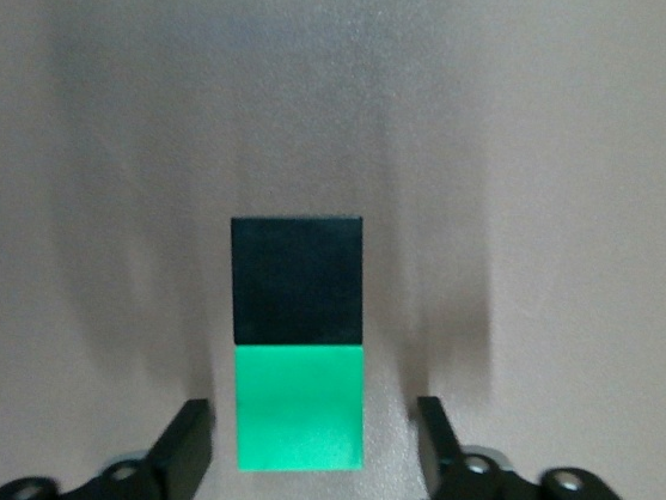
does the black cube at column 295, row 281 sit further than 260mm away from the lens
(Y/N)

N

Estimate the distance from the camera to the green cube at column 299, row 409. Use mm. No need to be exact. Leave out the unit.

124

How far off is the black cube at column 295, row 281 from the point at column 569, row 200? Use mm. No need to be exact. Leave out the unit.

96

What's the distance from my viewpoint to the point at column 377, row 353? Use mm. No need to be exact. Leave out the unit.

157

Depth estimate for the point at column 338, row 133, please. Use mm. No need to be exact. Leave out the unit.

152

